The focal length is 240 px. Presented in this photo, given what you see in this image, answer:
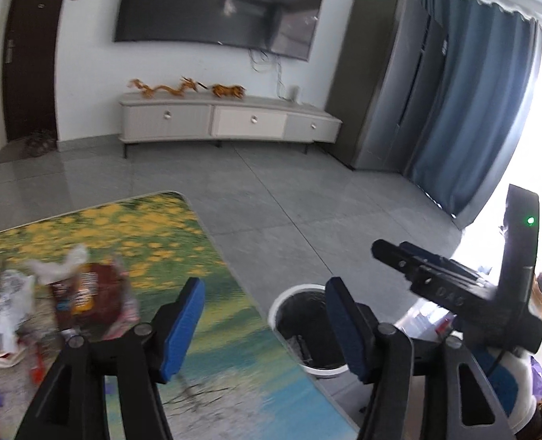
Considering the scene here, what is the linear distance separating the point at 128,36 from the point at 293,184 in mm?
1573

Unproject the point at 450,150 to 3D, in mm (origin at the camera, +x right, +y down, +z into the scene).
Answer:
(1751, -671, 1828)

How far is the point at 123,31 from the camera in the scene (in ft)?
3.33

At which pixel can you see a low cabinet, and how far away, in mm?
[229,121], 1624 mm

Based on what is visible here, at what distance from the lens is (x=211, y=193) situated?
1.32 m

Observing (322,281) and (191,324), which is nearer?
(191,324)

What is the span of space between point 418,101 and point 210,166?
199.6cm

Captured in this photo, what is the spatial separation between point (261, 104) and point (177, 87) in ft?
2.12

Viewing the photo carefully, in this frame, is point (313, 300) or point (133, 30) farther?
point (133, 30)

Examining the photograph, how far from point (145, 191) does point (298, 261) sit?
876mm

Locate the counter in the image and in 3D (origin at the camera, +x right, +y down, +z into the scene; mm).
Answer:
[229, 385], at (-42, 174, 210)

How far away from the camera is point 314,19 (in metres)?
1.51

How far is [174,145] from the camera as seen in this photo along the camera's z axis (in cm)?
171.3

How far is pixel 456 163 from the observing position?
5.902 ft

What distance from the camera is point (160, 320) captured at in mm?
78

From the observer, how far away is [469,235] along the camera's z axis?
1736 mm

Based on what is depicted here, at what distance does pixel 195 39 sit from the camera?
1.31 m

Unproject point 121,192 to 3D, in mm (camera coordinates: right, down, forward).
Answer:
(-804, -146, 1131)

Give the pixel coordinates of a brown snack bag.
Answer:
(90, 299)

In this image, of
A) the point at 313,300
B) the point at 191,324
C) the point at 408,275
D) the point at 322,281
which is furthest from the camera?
the point at 322,281
